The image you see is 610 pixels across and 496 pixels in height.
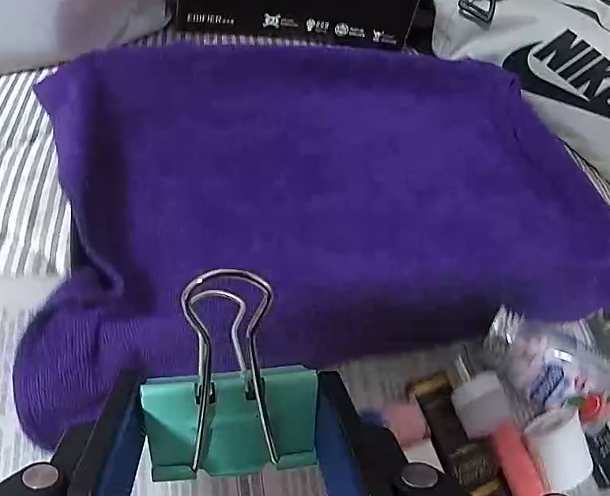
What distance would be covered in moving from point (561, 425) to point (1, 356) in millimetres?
252

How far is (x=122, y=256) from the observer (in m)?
0.21

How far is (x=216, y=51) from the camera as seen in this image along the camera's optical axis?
302 mm

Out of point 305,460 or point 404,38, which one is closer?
point 305,460

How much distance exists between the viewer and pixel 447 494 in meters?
0.07

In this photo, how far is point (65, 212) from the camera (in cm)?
23.8

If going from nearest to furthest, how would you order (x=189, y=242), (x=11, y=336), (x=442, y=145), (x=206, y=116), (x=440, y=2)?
(x=11, y=336)
(x=189, y=242)
(x=206, y=116)
(x=442, y=145)
(x=440, y=2)

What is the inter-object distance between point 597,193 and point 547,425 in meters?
0.18

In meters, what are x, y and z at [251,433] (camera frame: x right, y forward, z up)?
(-0.012, 0.110, -0.044)

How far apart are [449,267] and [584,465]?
131mm

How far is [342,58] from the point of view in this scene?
33.5cm

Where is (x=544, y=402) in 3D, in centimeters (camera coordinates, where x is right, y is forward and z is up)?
(12.2, 21.2, -7.4)

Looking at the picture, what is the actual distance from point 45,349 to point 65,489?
0.10m

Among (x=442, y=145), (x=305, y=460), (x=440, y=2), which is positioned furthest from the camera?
(x=440, y=2)

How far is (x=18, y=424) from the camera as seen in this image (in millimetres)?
163

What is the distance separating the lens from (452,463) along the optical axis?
0.19 meters

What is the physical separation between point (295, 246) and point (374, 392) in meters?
0.08

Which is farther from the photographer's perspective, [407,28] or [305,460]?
[407,28]

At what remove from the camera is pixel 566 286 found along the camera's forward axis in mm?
243

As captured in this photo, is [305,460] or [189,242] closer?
[305,460]

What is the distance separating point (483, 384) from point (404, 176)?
154 millimetres

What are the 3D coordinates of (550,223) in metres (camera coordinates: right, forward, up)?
(0.177, 0.316, 0.018)

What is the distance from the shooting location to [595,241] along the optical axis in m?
0.29
